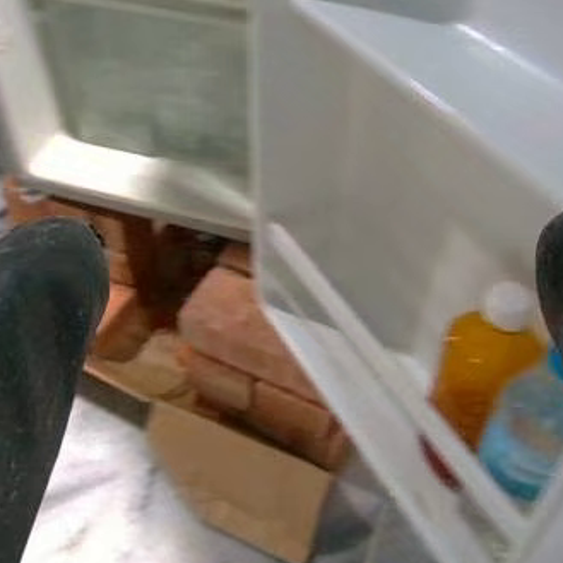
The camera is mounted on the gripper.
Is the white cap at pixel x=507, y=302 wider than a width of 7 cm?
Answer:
no
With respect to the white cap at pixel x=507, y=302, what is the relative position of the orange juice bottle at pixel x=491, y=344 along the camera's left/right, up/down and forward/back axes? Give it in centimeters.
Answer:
0.5 cm to the left, 2.9 cm down, 1.5 cm forward
